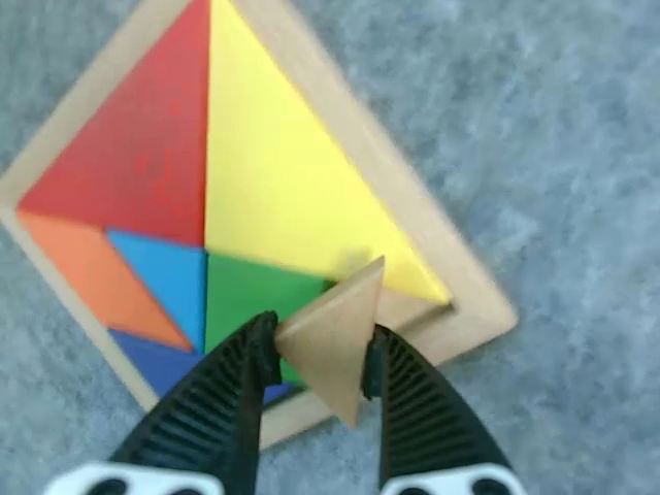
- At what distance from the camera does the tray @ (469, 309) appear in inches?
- ~4.5 in
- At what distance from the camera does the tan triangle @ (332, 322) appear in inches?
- ~4.4 in
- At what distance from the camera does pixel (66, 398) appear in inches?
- ~7.2 in
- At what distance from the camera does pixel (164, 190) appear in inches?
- ~5.1 in
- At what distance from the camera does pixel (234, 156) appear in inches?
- ~4.8 in
